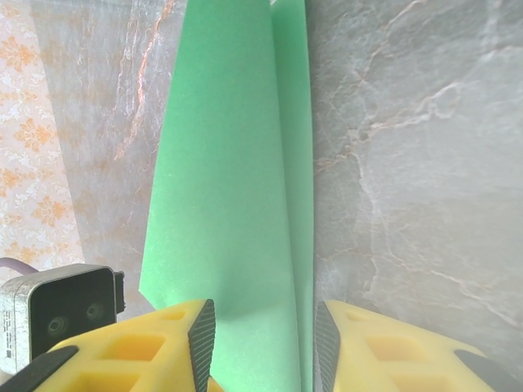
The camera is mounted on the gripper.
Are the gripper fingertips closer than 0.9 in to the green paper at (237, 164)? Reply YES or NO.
NO
